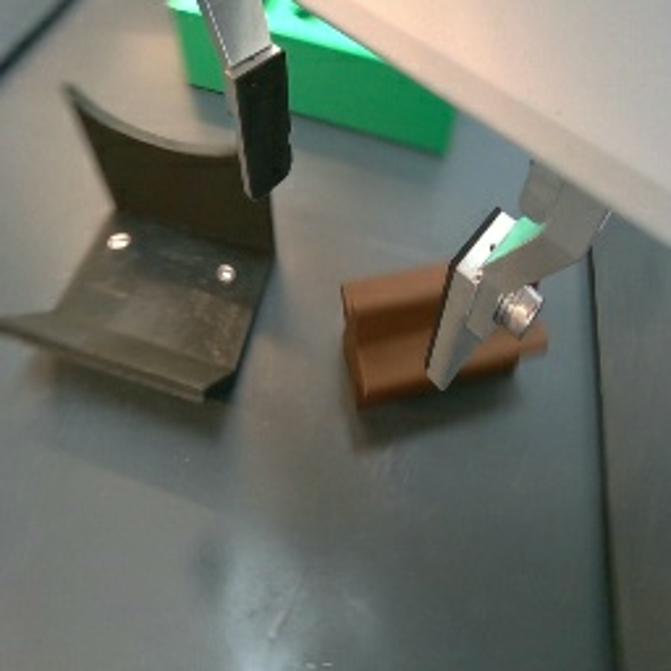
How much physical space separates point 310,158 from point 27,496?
0.245 meters

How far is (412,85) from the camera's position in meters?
0.297

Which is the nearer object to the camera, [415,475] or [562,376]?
[415,475]

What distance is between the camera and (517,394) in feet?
0.782

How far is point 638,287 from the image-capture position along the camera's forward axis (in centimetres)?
24.2

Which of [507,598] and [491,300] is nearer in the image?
[491,300]

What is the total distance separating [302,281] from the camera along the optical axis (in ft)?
0.886

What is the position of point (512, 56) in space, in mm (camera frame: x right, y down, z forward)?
(29, -33, 63)

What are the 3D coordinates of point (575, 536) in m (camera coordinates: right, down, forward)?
(0.126, 0.077, 0.206)

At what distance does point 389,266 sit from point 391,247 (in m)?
0.013

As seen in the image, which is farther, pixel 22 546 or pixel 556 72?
pixel 22 546

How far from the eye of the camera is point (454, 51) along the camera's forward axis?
0.068 meters

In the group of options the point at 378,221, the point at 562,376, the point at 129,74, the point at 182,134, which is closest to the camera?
the point at 562,376

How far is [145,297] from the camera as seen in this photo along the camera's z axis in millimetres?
254

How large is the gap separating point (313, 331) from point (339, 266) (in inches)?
1.71

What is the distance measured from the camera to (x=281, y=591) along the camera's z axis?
194 millimetres

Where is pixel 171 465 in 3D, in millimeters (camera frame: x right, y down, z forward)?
(-84, 52, 218)

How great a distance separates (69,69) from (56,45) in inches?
1.43

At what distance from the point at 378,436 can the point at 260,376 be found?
2.88 inches

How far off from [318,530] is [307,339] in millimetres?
86

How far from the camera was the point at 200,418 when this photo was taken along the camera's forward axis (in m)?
0.229

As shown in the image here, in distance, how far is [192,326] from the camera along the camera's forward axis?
0.806 ft

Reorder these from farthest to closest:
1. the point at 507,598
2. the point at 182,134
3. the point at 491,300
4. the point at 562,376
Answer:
the point at 182,134 → the point at 562,376 → the point at 507,598 → the point at 491,300
